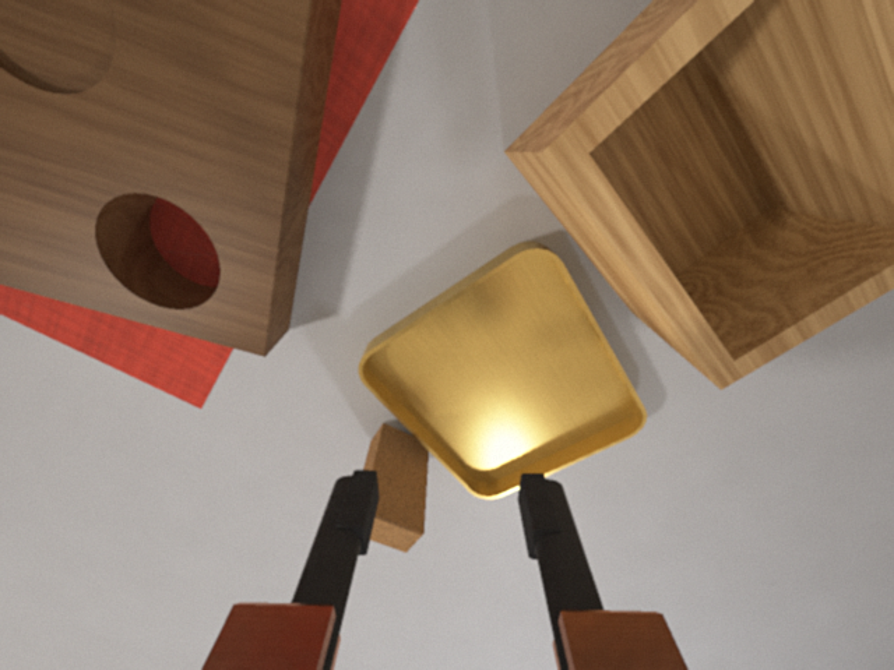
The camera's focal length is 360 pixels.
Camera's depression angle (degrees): 63
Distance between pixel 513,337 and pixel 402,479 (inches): 4
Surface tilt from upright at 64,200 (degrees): 90
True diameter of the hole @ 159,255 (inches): 2
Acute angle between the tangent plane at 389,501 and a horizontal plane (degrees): 90
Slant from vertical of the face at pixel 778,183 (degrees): 0
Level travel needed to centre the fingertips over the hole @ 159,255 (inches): 5
